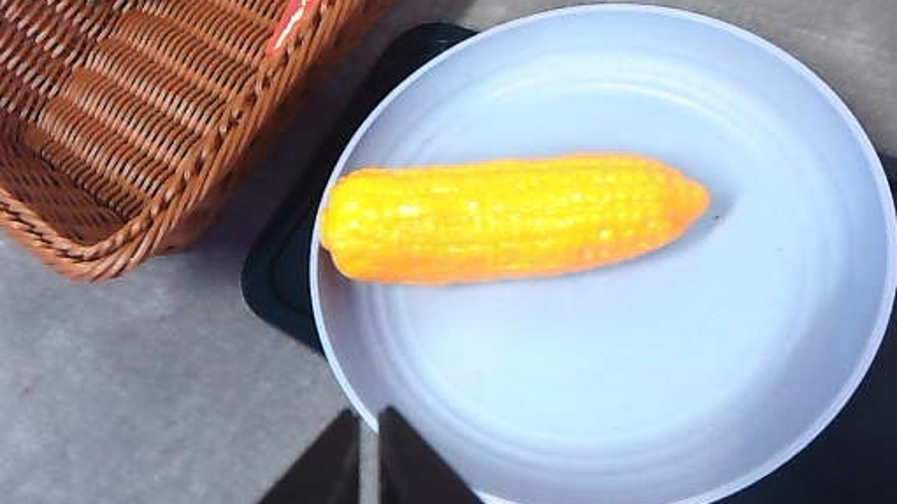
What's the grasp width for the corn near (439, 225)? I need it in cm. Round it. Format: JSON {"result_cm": 4}
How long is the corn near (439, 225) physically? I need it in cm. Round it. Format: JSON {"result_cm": 14}
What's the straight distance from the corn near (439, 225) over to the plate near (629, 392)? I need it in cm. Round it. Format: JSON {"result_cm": 9}
